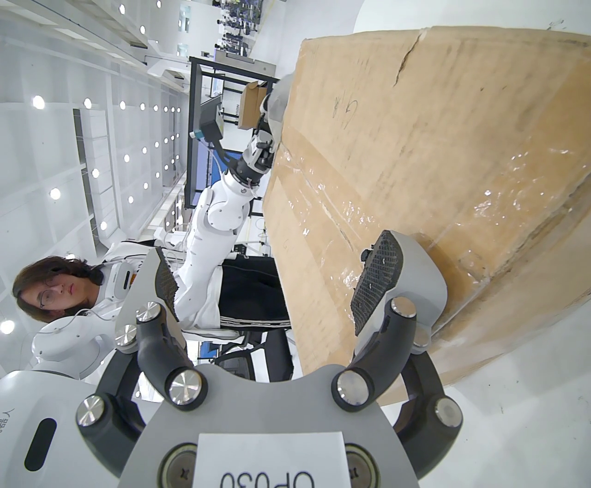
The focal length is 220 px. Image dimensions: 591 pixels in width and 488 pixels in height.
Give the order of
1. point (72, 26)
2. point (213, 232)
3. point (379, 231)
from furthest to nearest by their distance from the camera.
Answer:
point (72, 26) → point (213, 232) → point (379, 231)

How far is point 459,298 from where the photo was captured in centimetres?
7.9

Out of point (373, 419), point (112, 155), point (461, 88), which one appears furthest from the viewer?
point (112, 155)

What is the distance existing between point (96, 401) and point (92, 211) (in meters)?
4.67

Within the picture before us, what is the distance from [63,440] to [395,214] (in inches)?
19.78

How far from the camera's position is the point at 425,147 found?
0.316 feet

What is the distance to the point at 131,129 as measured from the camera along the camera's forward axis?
4159 mm

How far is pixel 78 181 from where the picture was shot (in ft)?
10.23

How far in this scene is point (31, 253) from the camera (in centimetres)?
252.5

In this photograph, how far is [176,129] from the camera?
4953 mm

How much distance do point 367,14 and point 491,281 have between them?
0.55 metres

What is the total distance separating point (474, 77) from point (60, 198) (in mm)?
4115

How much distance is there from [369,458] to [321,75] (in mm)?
250

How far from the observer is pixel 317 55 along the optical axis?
0.675ft

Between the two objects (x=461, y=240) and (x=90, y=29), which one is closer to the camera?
(x=461, y=240)

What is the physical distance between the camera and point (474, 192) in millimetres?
76

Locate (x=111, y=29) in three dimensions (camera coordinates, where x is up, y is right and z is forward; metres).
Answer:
(3.312, -2.712, 3.276)

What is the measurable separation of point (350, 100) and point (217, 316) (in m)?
0.59

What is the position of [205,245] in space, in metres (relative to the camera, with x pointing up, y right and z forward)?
(-0.020, -0.177, 0.511)

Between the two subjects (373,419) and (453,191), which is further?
(453,191)

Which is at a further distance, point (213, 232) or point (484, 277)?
point (213, 232)

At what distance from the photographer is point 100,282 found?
59.6cm

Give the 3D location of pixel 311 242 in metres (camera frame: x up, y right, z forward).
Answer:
(-0.005, 0.026, 0.206)
